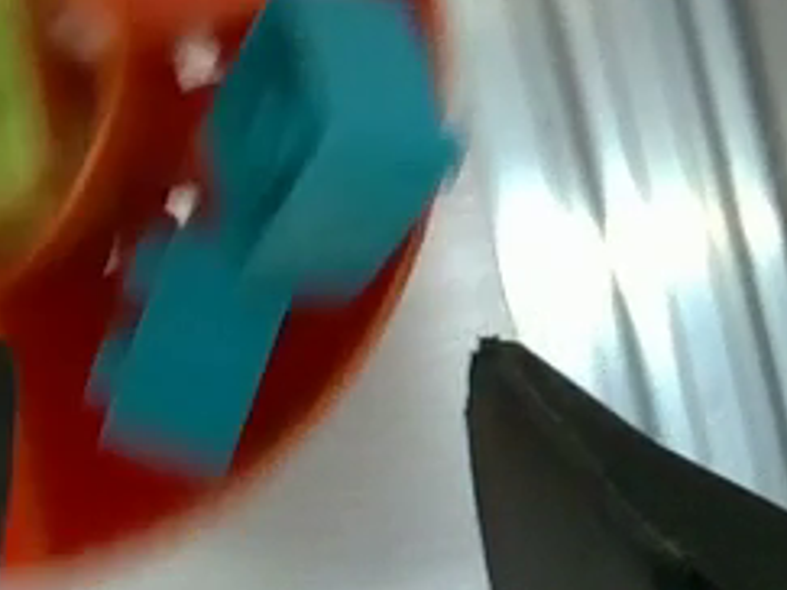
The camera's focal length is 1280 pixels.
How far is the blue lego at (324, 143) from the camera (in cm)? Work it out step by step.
Real size ≈ 3.9 cm
Endpoints: (246, 274), (406, 7)
Size in pixels = √((406 - 246)² + (274 - 7)²) = 311 px
Distance from the camera = focal length × real size / size in pixels = 1280 × 3.9 / 311 = 16.1 cm
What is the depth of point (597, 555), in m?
0.094
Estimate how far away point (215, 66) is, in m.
0.182
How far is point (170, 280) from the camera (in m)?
0.164
